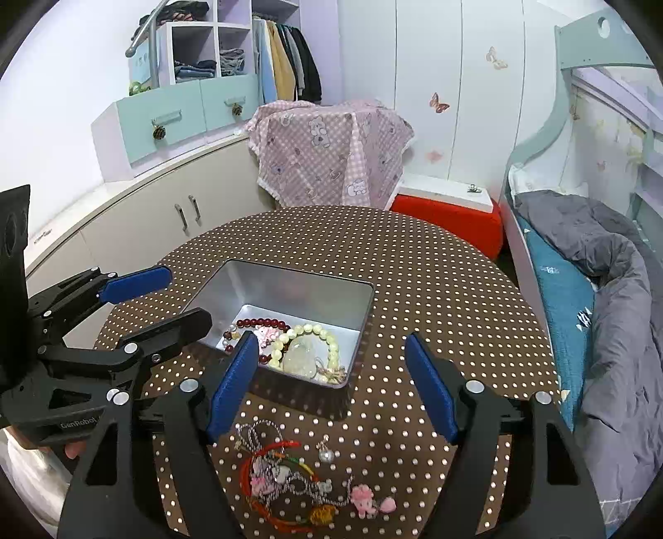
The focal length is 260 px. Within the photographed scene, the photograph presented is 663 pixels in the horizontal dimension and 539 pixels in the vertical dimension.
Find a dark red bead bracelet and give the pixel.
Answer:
(259,322)

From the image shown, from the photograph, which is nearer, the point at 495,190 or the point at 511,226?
the point at 511,226

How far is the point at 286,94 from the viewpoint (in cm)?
106.5

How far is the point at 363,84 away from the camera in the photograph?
1276mm

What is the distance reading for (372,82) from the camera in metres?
1.248

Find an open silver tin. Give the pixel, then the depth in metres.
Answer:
[286, 278], 0.225 metres

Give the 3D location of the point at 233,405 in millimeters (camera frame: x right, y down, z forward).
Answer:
(-34, 47, 76)

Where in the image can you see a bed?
(580,270)

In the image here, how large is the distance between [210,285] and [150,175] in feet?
2.245

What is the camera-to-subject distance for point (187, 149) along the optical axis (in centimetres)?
79.9

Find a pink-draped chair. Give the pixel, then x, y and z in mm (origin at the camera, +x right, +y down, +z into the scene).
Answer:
[332,149], at (7, -470, 925)

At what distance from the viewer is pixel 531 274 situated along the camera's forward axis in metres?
0.760

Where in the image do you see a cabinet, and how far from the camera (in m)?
(166, 216), 0.712 m

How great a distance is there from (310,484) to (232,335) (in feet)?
0.532

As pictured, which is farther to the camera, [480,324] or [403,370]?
[480,324]

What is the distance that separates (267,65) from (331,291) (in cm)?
126.2

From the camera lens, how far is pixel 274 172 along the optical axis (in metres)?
1.091

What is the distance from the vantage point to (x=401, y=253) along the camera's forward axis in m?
0.339

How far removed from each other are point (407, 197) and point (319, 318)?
123.4cm

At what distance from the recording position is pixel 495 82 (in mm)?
938

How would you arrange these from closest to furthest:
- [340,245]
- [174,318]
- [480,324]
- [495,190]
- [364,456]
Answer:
[174,318]
[364,456]
[480,324]
[340,245]
[495,190]

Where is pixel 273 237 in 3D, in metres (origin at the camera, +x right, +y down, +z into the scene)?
(-0.087, -0.050, 0.384)

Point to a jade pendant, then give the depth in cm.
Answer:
(305, 346), 22.4 cm
